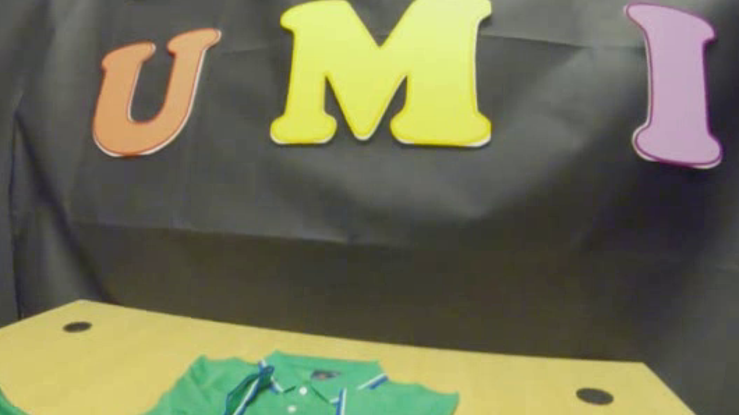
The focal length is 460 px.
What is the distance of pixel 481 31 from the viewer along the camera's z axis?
2.179 ft

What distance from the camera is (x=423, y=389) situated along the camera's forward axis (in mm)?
513

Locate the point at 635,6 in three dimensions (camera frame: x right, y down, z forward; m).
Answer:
(0.432, -0.419, 0.580)

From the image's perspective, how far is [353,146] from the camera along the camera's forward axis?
0.703 m

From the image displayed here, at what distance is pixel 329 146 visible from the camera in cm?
71.3

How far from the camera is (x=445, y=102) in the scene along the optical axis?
26.39 inches

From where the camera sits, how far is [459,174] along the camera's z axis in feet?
2.144

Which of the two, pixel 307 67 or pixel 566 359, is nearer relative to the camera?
pixel 566 359

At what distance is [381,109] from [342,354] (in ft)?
1.436

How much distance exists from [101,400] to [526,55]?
813 millimetres

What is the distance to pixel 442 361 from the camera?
621 mm

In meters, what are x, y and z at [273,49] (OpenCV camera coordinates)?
(-0.171, -0.338, 0.762)

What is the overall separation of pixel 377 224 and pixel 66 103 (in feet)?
2.646

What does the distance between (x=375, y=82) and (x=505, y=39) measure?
22.5 cm

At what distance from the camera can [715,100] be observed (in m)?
0.530

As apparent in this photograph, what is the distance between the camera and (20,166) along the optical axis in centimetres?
83.4

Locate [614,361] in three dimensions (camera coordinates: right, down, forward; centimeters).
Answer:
(40.8, 26.8, 61.2)

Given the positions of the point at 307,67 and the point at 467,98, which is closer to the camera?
the point at 467,98

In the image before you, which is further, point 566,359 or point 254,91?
point 254,91

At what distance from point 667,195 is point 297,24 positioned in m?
0.696

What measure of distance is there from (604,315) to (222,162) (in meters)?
0.697
